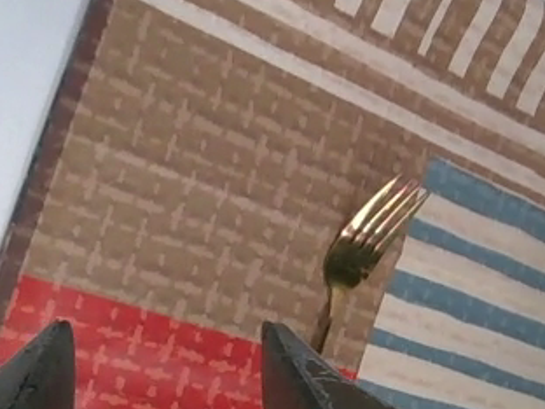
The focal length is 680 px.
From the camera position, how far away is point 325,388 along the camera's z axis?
10.4cm

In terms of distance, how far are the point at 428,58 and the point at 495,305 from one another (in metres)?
0.122

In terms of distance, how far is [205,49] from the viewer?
267mm

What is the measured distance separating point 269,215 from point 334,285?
1.76 inches

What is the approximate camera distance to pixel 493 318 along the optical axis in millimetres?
343

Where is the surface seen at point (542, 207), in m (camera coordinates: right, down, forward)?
(0.131, 0.002, 0.355)

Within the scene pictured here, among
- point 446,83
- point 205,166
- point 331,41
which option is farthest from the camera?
point 446,83

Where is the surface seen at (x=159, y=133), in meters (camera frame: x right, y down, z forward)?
(-0.043, -0.027, 0.259)

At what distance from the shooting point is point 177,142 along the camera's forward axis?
0.862 ft

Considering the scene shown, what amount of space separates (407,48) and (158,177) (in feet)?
0.421

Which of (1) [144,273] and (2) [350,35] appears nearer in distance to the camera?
(1) [144,273]

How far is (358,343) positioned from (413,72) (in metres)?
0.122

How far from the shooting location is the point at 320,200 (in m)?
0.293

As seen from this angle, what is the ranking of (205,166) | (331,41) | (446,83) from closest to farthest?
1. (205,166)
2. (331,41)
3. (446,83)

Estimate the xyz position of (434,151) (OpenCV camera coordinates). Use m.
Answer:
(0.072, -0.023, 0.322)

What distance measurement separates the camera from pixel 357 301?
305 millimetres

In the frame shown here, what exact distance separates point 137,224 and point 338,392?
0.167 m

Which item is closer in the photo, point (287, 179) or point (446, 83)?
point (287, 179)

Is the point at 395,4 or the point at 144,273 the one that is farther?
the point at 395,4

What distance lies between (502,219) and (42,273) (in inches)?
8.61

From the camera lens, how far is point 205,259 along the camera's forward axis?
0.271 metres

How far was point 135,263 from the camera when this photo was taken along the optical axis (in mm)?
256

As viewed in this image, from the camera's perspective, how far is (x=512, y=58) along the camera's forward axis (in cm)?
34.0
